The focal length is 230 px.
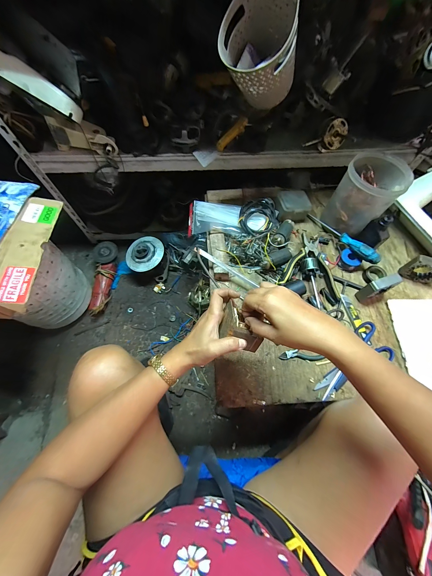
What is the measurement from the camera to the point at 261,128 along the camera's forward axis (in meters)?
0.70

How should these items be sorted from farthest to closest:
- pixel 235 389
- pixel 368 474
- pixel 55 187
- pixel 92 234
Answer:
pixel 92 234 → pixel 55 187 → pixel 235 389 → pixel 368 474

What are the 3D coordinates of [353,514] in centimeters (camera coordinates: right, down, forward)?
(21.2, 34.9, 34.7)

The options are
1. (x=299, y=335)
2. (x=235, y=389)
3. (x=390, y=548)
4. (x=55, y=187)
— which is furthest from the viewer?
(x=55, y=187)

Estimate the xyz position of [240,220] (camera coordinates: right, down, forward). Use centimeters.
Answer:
(6.5, -18.1, 60.4)

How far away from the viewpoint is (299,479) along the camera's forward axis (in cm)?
40.4

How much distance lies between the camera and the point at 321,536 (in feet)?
1.15

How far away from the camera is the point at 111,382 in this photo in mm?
364

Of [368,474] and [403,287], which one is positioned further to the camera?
[403,287]

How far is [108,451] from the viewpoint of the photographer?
29.6 cm

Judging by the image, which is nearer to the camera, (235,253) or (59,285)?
(235,253)

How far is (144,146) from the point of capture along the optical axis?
0.64 meters

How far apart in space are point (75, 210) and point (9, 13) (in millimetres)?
483

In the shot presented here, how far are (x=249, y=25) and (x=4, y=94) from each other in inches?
24.17

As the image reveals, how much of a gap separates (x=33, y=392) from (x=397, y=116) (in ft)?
4.77

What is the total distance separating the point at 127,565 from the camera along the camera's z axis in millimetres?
195

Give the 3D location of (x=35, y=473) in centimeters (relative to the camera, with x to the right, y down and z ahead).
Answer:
(-21.6, 22.2, 26.9)

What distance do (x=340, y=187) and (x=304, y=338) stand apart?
1.606ft

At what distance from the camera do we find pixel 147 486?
380 mm

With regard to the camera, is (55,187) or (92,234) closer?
(55,187)

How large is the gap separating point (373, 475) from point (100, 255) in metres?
0.99

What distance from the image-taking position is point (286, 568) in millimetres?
206

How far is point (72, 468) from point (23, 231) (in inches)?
18.56
